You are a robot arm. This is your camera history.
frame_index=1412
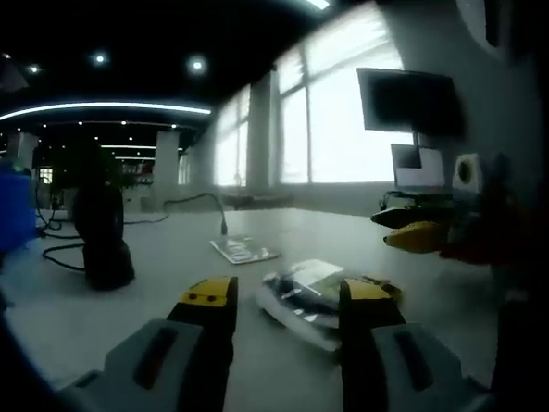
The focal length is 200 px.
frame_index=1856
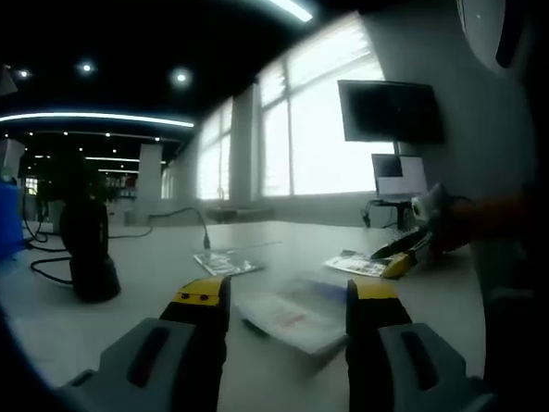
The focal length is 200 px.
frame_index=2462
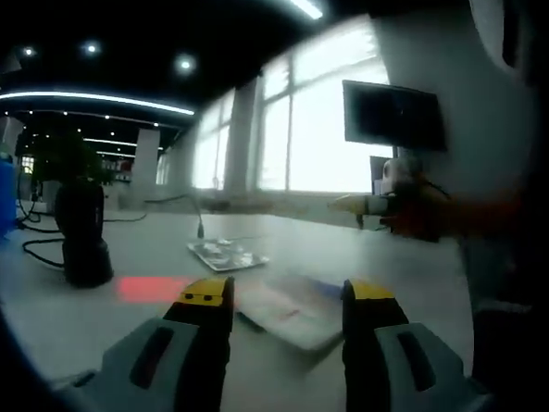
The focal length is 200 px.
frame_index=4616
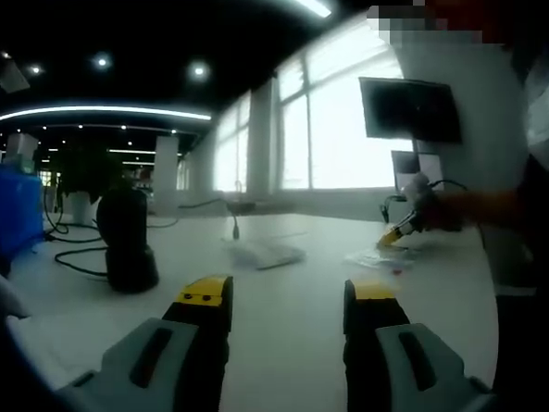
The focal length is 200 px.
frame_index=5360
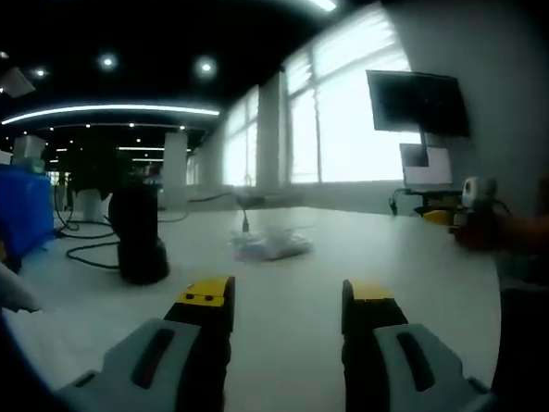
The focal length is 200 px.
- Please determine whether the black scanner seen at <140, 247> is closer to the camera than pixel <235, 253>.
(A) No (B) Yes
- B
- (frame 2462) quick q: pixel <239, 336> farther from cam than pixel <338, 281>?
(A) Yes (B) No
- B
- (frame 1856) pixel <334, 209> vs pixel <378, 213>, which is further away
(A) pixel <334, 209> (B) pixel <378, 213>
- A
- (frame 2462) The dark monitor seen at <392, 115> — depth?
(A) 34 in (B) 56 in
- A
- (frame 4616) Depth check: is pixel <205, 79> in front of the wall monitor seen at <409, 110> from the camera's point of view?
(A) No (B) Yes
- A
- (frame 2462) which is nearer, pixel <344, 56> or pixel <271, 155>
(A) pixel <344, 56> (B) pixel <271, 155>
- A
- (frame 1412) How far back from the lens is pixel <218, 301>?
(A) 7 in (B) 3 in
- B
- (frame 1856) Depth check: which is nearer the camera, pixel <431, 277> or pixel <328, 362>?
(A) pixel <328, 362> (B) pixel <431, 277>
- A
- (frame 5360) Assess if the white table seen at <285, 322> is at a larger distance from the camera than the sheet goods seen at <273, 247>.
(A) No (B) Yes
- A
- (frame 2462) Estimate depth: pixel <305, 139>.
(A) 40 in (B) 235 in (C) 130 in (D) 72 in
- D
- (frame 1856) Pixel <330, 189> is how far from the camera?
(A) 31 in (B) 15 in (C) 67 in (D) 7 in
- C
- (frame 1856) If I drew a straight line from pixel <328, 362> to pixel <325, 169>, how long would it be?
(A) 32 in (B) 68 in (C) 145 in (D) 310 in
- B
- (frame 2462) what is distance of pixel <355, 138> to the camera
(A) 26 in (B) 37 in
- B
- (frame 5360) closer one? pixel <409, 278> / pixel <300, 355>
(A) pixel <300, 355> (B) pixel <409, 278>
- A
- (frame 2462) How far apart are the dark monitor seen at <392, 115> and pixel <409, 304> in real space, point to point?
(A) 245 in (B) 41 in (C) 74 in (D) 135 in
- B
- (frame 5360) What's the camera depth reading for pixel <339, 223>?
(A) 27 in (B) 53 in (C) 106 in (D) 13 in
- A
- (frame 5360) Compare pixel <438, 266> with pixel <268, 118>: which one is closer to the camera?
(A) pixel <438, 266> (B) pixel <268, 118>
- A
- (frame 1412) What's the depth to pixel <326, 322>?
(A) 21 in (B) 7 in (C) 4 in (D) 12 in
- B
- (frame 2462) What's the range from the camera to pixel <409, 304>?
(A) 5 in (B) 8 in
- B
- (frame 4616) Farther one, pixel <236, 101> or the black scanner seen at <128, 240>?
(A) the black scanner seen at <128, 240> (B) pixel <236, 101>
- B
